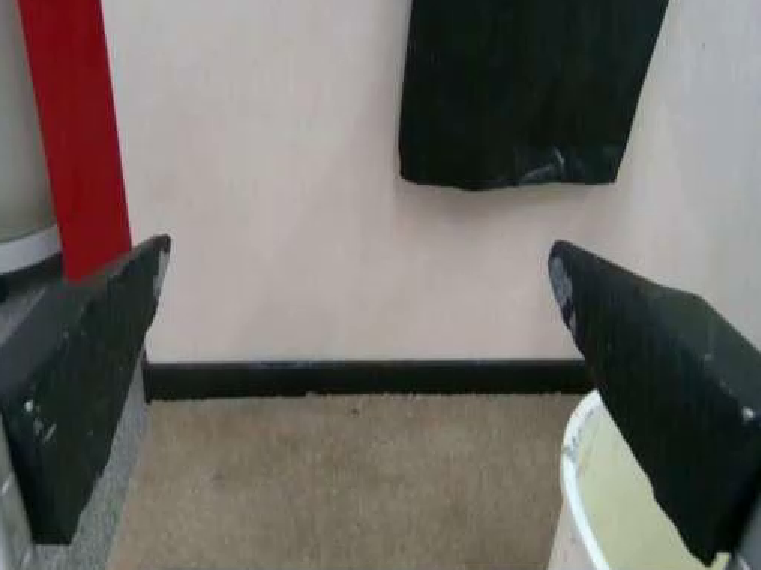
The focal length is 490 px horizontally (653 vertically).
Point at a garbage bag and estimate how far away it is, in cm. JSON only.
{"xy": [539, 24], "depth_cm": 56.9}
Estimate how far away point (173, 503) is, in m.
0.683
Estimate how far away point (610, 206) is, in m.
0.717
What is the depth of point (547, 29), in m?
0.573
